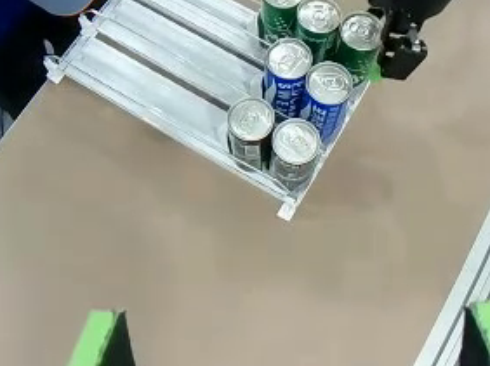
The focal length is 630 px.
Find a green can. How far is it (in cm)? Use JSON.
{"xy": [317, 14], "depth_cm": 70.4}
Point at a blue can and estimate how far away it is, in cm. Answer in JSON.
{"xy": [289, 56], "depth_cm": 68.1}
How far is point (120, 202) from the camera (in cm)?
74.9
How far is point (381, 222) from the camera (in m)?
0.765
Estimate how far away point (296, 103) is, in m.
0.727
